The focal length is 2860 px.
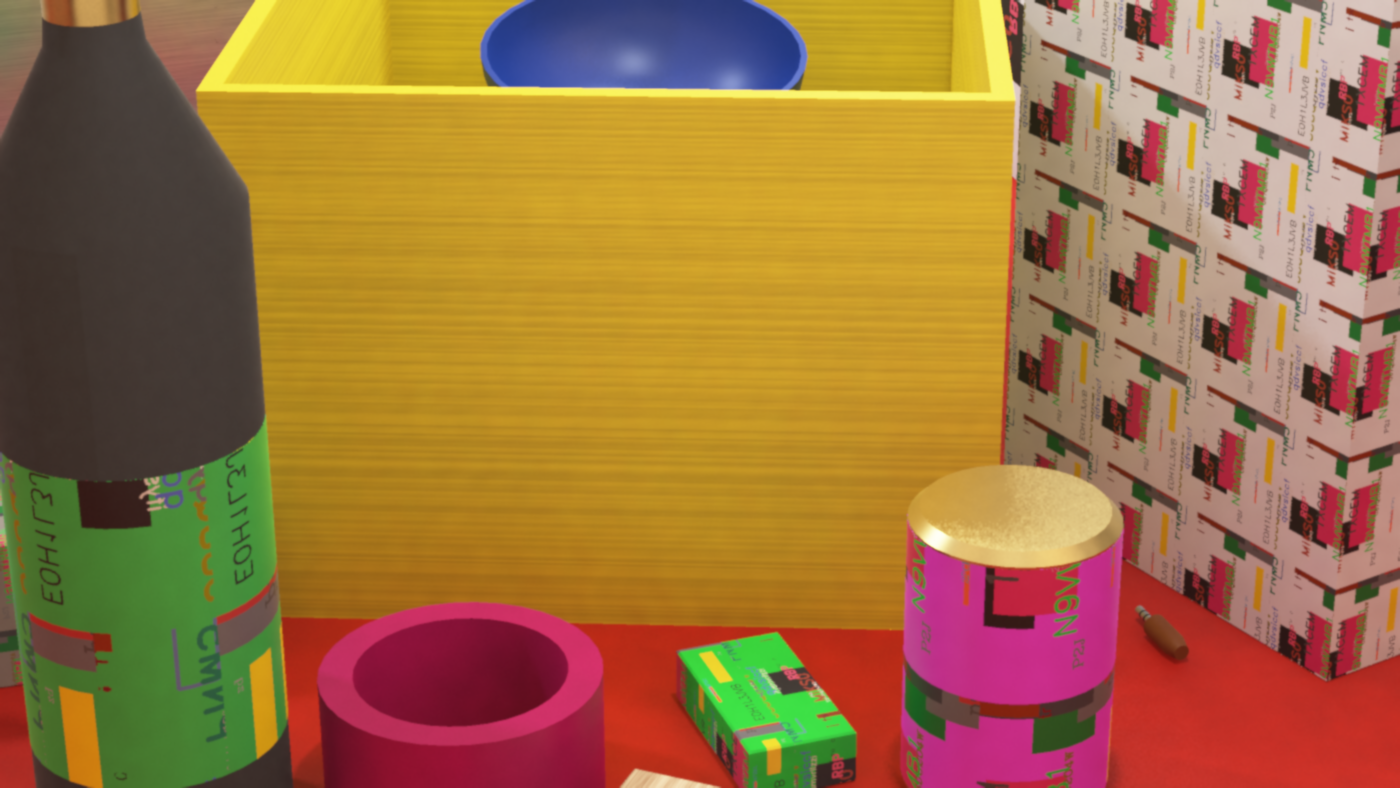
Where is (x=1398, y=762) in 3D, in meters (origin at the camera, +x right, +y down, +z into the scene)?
(0.254, 0.134, 1.040)

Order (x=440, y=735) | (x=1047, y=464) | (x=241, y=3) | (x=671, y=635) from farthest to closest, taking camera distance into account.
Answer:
(x=241, y=3), (x=1047, y=464), (x=671, y=635), (x=440, y=735)

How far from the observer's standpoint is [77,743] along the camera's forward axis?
95.0 centimetres

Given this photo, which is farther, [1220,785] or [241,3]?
[241,3]

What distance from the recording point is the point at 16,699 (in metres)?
1.085

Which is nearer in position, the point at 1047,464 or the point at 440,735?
the point at 440,735

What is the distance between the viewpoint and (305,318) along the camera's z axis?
1088mm

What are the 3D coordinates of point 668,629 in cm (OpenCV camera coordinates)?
(-1.2, 9.3, 113.2)

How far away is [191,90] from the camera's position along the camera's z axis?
1.646 m

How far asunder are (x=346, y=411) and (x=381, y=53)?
14.31 inches

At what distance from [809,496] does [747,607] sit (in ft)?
0.180

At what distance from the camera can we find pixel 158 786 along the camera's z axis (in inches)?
37.48

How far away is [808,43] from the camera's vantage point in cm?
144.1

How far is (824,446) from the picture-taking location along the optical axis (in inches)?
43.29

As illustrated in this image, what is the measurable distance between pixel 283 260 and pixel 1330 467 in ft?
1.308

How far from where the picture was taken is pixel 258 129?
105.8cm

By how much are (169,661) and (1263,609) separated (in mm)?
431

